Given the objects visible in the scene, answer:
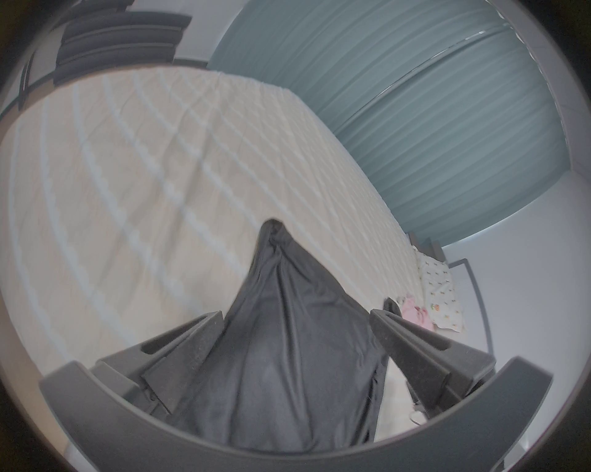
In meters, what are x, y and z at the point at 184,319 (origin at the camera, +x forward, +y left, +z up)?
(0.140, 0.121, -0.091)

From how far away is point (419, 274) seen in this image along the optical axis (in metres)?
1.04

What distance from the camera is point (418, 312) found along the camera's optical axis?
1.611 ft

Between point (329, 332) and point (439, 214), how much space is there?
5.726 feet

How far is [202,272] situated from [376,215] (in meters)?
0.82

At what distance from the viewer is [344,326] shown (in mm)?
293

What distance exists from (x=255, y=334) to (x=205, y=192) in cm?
21.1

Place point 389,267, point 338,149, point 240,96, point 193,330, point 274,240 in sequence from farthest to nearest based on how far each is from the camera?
1. point 338,149
2. point 389,267
3. point 240,96
4. point 274,240
5. point 193,330

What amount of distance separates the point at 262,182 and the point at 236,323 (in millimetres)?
252

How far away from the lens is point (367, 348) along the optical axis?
12.18 inches

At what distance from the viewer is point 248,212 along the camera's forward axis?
0.26 metres

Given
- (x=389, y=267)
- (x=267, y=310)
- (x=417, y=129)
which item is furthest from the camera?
(x=417, y=129)

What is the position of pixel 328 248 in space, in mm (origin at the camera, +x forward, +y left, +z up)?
(367, -79, -29)

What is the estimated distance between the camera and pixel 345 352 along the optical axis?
268 mm

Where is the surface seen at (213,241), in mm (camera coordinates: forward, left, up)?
(200, 109, -7)

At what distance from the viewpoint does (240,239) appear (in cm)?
22.9

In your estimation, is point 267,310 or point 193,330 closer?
point 193,330

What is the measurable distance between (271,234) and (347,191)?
47.6cm

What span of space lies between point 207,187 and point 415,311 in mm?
753

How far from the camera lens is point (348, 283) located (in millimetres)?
365

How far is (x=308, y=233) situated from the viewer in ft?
1.11

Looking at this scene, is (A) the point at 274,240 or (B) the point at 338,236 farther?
(B) the point at 338,236

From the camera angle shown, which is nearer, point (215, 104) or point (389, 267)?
point (215, 104)
